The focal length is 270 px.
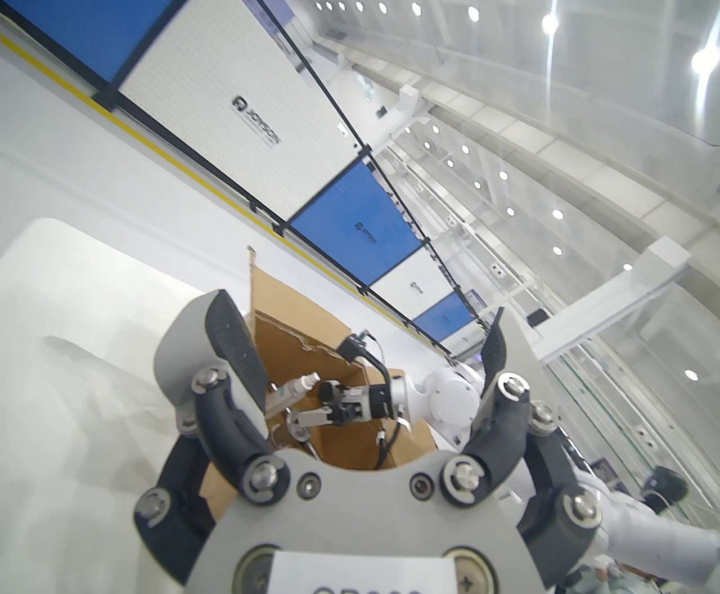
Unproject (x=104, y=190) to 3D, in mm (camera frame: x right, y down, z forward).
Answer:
(-1288, -530, 1249)

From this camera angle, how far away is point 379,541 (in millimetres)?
50

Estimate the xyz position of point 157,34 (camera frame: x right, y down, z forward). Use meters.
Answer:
(-1.217, -1.548, 1.415)

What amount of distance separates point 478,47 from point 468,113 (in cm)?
127.6

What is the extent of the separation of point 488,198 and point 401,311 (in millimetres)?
4609

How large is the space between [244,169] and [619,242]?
6.327 metres

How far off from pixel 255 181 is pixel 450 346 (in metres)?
4.607

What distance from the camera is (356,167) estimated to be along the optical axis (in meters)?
2.465

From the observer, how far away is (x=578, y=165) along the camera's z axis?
469.8 centimetres

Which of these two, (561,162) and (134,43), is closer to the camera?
(134,43)

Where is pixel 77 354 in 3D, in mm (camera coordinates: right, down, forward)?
(-374, 74, 327)

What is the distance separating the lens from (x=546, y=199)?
5640 millimetres

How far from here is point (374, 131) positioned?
5.994 m

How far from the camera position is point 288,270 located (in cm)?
238.6

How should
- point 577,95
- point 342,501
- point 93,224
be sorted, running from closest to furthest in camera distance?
point 342,501, point 93,224, point 577,95

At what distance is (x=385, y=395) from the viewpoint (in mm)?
424

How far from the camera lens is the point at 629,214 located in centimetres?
421.5

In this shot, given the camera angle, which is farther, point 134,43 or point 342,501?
point 134,43

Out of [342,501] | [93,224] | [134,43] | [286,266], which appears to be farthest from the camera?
[286,266]

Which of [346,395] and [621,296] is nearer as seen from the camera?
[346,395]

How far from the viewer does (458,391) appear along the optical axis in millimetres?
391

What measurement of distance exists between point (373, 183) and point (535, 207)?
16.686 ft

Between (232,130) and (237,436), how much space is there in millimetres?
2463
